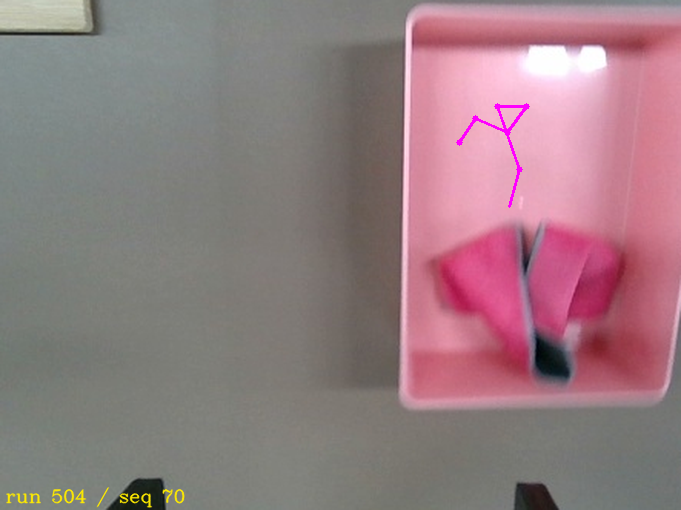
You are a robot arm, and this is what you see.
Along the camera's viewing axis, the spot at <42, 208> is 57.2 cm out.
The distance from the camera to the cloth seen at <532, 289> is 54.2 cm.
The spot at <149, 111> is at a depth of 55.1 cm.
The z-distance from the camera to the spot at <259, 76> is 54.3 cm.
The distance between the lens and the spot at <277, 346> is 60.2 cm.
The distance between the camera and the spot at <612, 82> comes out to 54.1 cm.
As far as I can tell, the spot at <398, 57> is 53.8 cm from the camera.
